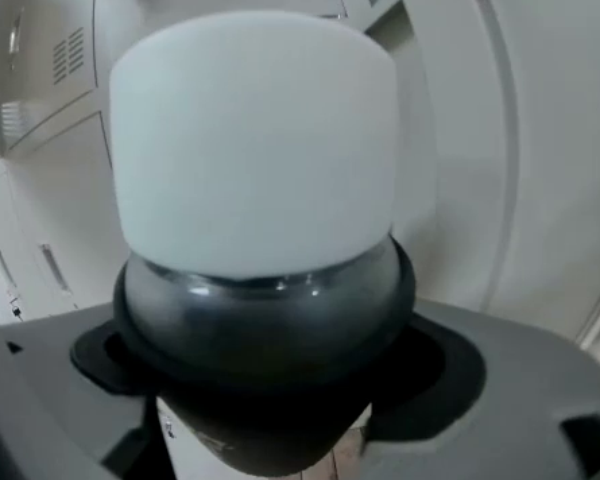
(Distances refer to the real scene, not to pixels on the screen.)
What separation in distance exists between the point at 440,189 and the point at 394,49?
105mm

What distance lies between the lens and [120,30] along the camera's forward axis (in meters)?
0.09

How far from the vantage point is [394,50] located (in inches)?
4.09

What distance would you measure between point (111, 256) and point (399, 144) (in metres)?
0.36

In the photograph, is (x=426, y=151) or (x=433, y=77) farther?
(x=426, y=151)

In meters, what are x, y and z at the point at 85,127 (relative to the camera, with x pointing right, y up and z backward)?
(-0.250, 0.120, -0.134)

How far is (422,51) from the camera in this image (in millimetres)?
82

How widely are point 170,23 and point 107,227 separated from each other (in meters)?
0.25

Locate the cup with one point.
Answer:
(258, 193)

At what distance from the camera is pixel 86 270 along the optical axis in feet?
0.71

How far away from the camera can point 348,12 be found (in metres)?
0.13

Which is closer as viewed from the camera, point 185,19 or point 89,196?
point 185,19

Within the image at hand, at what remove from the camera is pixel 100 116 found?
13.3 cm

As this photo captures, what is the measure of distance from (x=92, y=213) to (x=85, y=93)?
0.507 feet

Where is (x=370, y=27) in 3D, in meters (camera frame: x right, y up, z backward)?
(0.062, 0.154, -0.101)

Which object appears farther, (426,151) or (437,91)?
(426,151)

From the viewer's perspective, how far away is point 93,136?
14.1 centimetres

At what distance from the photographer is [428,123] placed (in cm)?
11.1
